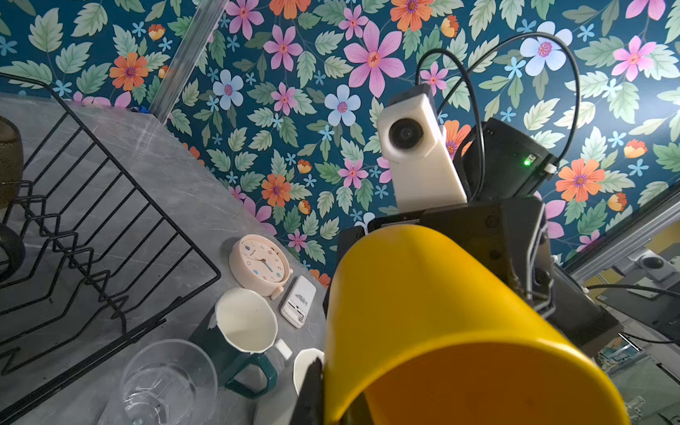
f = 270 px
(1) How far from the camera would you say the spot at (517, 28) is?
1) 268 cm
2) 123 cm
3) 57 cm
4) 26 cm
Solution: 3
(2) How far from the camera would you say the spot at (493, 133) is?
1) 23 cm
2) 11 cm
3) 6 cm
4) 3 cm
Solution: 1
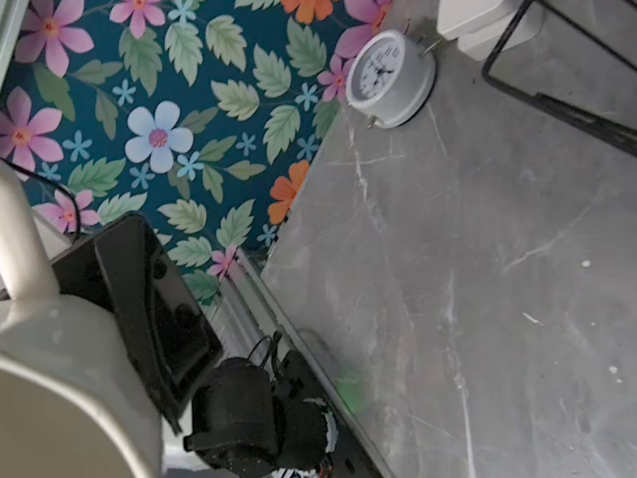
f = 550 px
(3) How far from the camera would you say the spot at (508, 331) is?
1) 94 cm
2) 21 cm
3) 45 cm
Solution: 3
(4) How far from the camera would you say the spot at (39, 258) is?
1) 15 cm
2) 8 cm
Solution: 1
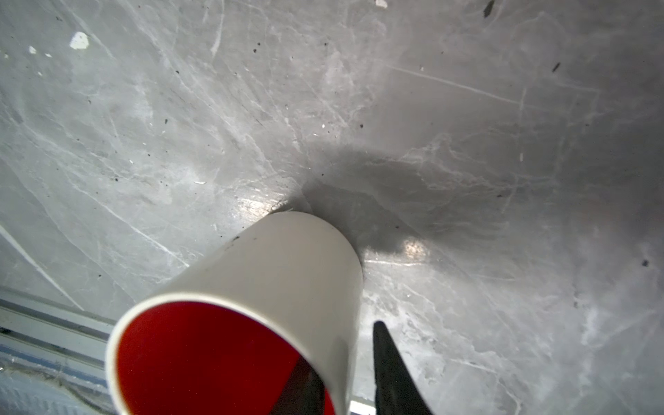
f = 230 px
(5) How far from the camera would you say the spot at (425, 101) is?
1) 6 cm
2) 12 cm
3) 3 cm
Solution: 2
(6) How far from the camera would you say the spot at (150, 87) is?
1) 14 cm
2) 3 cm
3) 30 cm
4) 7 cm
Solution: 1
